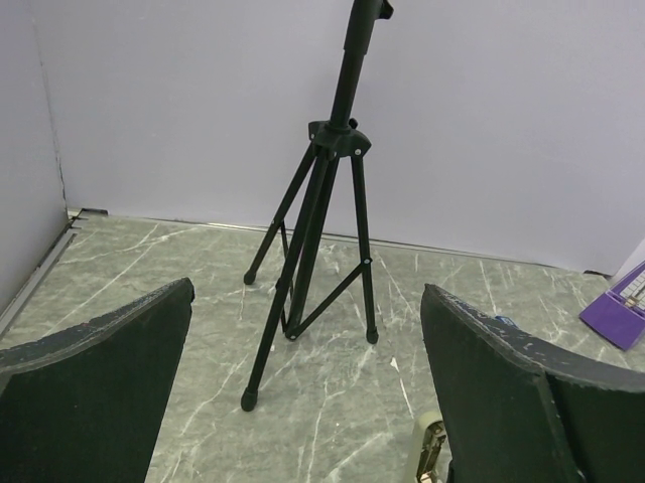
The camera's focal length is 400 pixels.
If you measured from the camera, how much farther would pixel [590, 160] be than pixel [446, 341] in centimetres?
approximately 64.1 centimetres

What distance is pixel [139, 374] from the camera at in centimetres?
approximately 10.6 centimetres

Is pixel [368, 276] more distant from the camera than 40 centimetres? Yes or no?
yes

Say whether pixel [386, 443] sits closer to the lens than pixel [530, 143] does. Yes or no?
yes

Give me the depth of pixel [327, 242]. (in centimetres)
approximately 78.8 centimetres

